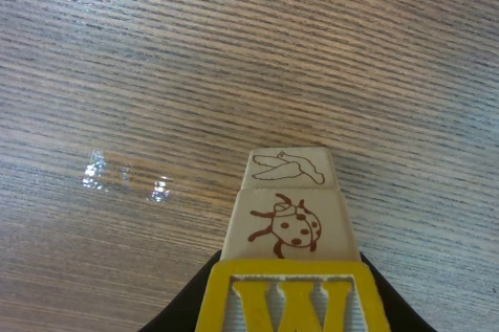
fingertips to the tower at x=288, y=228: 24 mm.
